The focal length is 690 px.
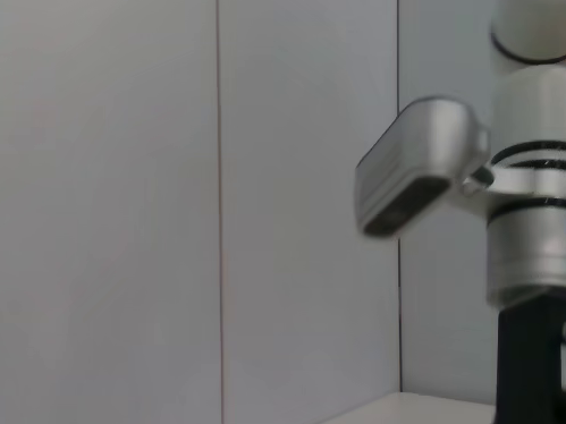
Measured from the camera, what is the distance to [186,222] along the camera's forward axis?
0.63 metres

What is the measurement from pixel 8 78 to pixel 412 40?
0.64m

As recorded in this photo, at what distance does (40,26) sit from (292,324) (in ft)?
1.36

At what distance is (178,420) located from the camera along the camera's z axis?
623mm

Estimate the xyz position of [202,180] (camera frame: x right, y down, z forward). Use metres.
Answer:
(-0.076, -0.030, 0.652)

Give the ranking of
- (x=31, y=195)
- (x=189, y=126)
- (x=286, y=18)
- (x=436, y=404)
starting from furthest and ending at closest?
(x=436, y=404)
(x=286, y=18)
(x=189, y=126)
(x=31, y=195)

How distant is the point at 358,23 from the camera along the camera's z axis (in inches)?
35.84

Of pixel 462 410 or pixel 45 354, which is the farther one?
pixel 462 410

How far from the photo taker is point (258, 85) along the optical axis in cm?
72.7

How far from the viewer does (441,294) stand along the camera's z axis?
3.145 ft

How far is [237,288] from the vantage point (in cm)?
69.2

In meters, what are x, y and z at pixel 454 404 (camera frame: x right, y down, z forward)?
(0.225, 0.254, 0.914)

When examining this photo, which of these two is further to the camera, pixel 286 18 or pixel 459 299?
pixel 459 299

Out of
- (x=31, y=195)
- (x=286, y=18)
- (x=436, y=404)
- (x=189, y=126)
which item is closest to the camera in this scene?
(x=31, y=195)

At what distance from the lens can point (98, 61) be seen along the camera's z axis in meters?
0.55

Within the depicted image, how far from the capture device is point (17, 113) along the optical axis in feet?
1.62

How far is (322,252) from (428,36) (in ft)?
1.19

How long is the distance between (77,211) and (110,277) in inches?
2.45

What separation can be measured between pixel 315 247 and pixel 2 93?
16.65 inches

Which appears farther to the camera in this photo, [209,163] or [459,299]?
[459,299]

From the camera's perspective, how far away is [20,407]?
0.49 metres

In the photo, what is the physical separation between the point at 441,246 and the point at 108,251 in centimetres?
54.1

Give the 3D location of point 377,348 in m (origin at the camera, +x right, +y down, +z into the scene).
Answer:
(0.128, 0.186, 0.937)
